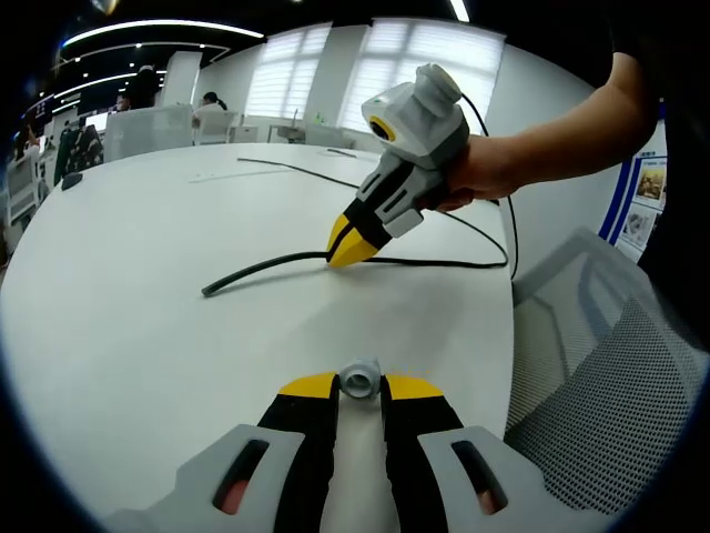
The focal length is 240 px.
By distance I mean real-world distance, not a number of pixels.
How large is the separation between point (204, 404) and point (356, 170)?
2.791 feet

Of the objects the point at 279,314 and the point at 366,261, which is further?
the point at 366,261

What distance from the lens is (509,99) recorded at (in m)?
1.530

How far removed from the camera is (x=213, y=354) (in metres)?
0.123

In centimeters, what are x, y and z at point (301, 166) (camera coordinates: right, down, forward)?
(-17.6, -31.7, 66.0)

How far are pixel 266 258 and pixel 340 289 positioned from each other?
8.2 cm

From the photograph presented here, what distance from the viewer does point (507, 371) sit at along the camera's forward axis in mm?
173

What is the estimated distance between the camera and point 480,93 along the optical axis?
5.605 feet

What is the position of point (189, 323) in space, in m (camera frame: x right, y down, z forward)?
(-0.121, 0.039, 0.133)

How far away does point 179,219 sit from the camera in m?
0.240

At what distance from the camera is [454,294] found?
0.859 ft

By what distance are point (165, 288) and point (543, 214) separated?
2.510m

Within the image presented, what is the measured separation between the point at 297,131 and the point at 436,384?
10.817ft

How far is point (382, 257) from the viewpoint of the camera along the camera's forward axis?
0.292 m

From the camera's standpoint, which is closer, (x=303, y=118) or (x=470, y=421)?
(x=470, y=421)

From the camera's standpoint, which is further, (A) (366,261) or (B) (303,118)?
(B) (303,118)

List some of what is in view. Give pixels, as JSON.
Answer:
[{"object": "small grey cable gland", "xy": [358, 376]}]

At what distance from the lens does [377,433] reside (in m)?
0.111
